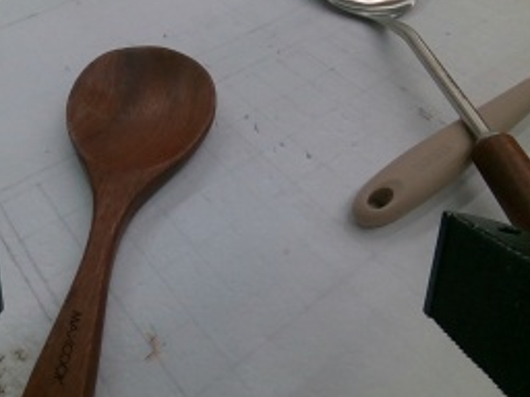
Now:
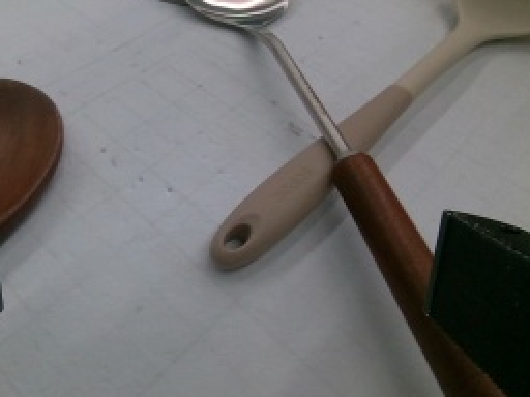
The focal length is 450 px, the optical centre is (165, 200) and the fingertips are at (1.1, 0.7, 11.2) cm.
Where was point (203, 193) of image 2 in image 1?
[340, 161]
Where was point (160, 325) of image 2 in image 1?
[306, 267]
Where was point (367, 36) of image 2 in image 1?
[496, 34]
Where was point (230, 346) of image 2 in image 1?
[371, 291]
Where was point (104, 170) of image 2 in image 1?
[248, 134]
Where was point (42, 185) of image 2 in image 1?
[200, 139]
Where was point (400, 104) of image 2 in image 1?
out of view
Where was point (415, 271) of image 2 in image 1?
out of view
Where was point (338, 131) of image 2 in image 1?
[478, 114]
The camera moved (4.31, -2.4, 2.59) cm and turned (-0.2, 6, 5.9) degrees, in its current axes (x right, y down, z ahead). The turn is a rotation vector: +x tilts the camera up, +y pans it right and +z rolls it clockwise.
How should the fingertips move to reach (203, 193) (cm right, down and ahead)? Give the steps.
Match in image 1: (340, 161)
Lens distortion: small
Corrected for the turn = (340, 161) rotated by (0.2, -6, -5.9) degrees = (283, 146)
Shift in x = 283 - 203 = 80 px
Pixels from centre = 283 - 165 = 118 px
Depth = (focal length * move right - pixels from centre * move ahead) / shift = (450 * 4.31 - 118 * 2.59) / 80 = (1939.5 - 305.62) / 80 = 1633.88 / 80 = 20.4 cm
Right of the camera = (x - centre x) * depth / focal length = (203 - 165) * 20.4 / 450 = 1.7 cm
Down from the camera = (y - centre y) * depth / focal length = (193 - 200) * 20.4 / 450 = -0.3 cm
Offset = (right, down, depth) - fingertips = (1.7, -0.3, 20.4) - (1.1, 0.7, 11.2) = (0.6, -1.0, 9.2) cm
Would closing now pinch that exact spot? no
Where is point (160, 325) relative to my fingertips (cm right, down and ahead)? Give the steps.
Match in image 1: (306, 267)
Lens distortion: small
Corrected for the turn = (306, 267) rotated by (0.2, -6, -5.9) degrees = (262, 252)
Shift in x = 262 - 160 = 102 px
Pixels from centre = 262 - 165 = 97 px
Depth = (focal length * move right - pixels from centre * move ahead) / shift = (450 * 4.31 - 97 * 2.59) / 102 = (1939.5 - 251.23) / 102 = 1688.27 / 102 = 16.6 cm
Right of the camera = (x - centre x) * depth / focal length = (160 - 165) * 16.6 / 450 = -0.2 cm
Down from the camera = (y - centre y) * depth / focal length = (325 - 200) * 16.6 / 450 = 4.6 cm
Offset = (right, down, depth) - fingertips = (-0.2, 4.6, 16.6) - (1.1, 0.7, 11.2) = (-1.3, 3.9, 5.4) cm
Would closing now pinch that exact spot? no
